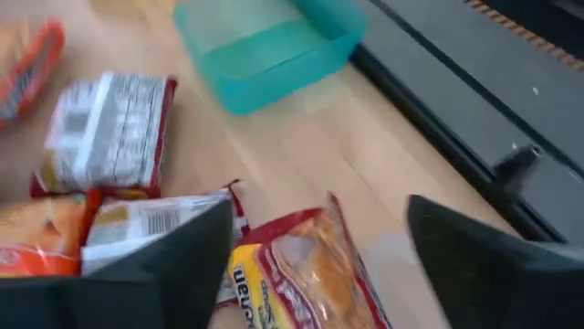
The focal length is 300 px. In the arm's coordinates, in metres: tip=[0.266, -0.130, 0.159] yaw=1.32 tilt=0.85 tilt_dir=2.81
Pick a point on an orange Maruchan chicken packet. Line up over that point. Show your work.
Orange Maruchan chicken packet: at (46, 224)
Spot straight below the gripper: (286, 277)
Gap right in the image ≈ -0.194 m
Gap up in the image ≈ 0.031 m
Image right, in the arm's axes = (cos(yaw), sin(yaw)) = (cos(1.32), sin(1.32)) = (0.248, 0.969)
Image up, in the arm's axes = (-sin(yaw), cos(yaw)) = (-0.969, 0.248)
Move = gap right × image right + gap up × image up = -0.194 × (0.248, 0.969) + 0.031 × (-0.969, 0.248) = (-0.078, -0.180) m
Target = tip + move = (0.266, -0.130) + (-0.078, -0.180) = (0.188, -0.310) m
Length of the move = √((-0.078)² + (-0.180)²) = 0.196 m
Lined up before moving (within 0.02 m)? 0.196 ≥ 0.02, so no
